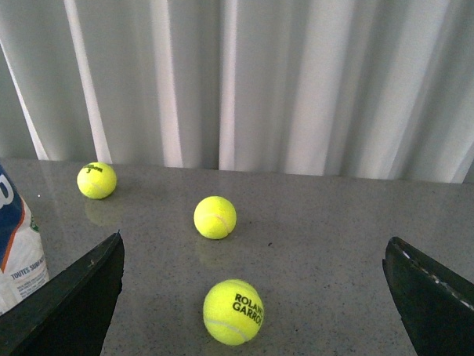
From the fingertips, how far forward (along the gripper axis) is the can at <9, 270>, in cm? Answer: about 10.8 centimetres
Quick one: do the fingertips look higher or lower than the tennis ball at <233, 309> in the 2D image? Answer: higher
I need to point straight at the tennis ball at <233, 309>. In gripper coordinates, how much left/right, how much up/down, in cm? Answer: right by 0.2 centimetres / down by 22.0 centimetres
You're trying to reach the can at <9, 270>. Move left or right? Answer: left
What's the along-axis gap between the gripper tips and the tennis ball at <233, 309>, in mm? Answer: about 138 millimetres
